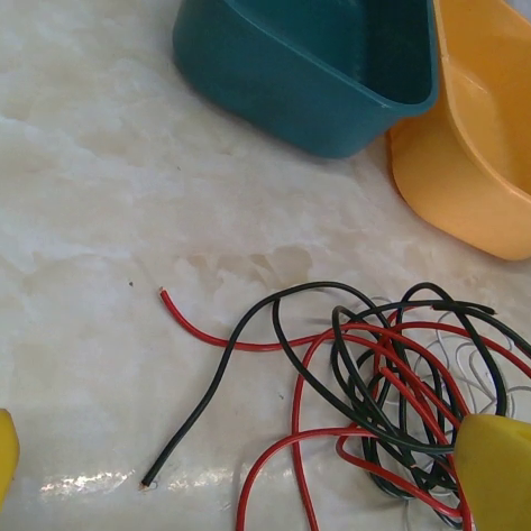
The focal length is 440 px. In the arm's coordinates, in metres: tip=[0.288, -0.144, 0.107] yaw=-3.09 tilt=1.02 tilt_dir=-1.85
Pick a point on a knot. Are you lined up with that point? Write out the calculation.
Knot: pixel (386, 392)
Where the gripper would land if it went straight down: (121, 465)
Error right in the image ≈ 0.132 m
Error up in the image ≈ 0.040 m
Image right, in the arm's axes = (cos(yaw), sin(yaw)) = (cos(-3.09), sin(-3.09)) = (-0.999, -0.052)
Image up, in the arm's axes = (-sin(yaw), cos(yaw)) = (0.052, -0.999)
Move = error right * image right + error up * image up = 0.132 * (-0.999, -0.052) + 0.040 * (0.052, -0.999) = (-0.130, -0.047) m
New position = tip + move = (0.288, -0.144) + (-0.130, -0.047) = (0.158, -0.191) m
Length of the move = sqrt((-0.130)^2 + (-0.047)^2) = 0.138 m
Lined up (within 0.02 m)? 0.138 >= 0.02, so no
